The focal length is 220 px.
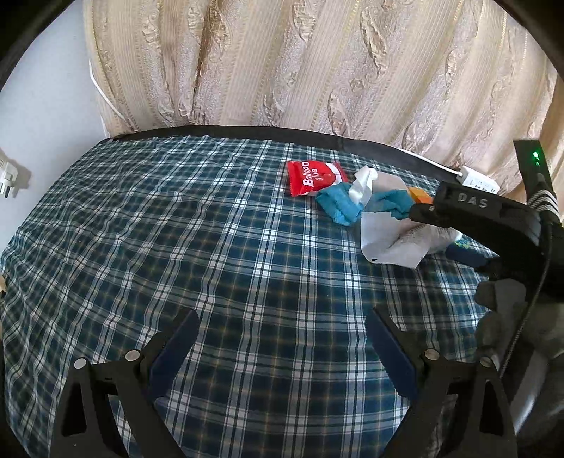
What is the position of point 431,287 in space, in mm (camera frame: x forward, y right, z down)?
(180, 149, 40)

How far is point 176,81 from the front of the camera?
27.6cm

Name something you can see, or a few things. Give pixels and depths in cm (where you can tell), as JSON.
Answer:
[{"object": "plug", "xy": [8, 179]}, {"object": "plaid-covered table", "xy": [211, 229], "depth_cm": 19.9}, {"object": "cream curtain", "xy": [282, 70], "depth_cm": 27.3}, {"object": "red Balloon glue packet", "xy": [312, 175], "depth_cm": 24.1}]

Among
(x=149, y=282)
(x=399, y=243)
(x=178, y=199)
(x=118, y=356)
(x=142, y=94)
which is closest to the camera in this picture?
(x=118, y=356)

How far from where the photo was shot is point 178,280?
0.526 feet

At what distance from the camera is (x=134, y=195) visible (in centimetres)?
22.2

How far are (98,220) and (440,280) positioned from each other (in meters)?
0.40

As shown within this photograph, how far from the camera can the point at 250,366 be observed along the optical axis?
126 millimetres

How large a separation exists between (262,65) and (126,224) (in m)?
0.32

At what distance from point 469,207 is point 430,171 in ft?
1.18

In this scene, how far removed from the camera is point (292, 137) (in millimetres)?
360

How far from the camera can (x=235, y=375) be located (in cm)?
12.1

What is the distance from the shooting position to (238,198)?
23.3 cm

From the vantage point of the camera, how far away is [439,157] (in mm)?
381

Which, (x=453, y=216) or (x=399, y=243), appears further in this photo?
(x=399, y=243)

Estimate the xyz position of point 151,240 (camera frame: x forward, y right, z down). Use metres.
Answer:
(0.182, -0.128, -0.007)

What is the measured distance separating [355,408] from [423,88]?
481 millimetres

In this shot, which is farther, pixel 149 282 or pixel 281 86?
pixel 281 86
